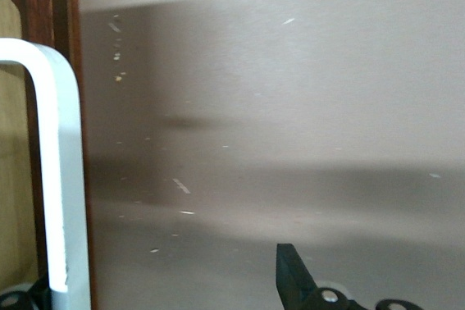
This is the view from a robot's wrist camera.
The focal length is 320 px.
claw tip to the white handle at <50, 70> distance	111 millimeters
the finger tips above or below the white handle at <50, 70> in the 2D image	below
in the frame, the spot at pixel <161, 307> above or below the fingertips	below
